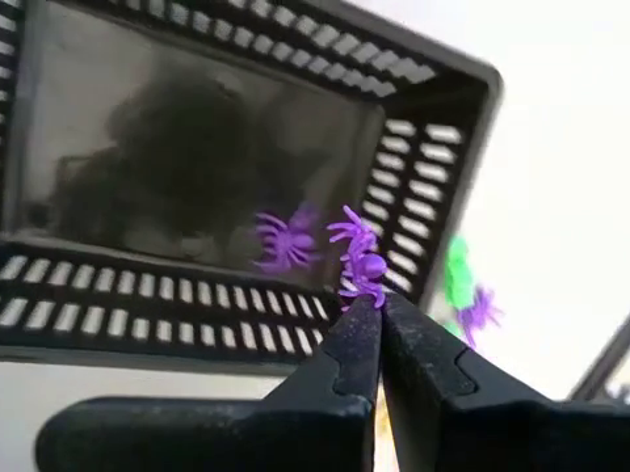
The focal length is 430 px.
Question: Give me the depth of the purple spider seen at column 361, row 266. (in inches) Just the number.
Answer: 4.9

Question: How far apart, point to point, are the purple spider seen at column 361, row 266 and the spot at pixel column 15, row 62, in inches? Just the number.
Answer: 5.1

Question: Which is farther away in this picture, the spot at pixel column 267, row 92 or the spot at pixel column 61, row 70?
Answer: spot at pixel column 267, row 92

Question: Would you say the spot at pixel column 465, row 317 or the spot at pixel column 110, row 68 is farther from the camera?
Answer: spot at pixel column 465, row 317

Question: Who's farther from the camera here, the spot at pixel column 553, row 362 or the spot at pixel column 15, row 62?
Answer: spot at pixel column 553, row 362

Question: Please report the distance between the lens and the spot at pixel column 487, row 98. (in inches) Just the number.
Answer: 5.5

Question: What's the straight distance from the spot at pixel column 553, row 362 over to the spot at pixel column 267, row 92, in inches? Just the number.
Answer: 10.0

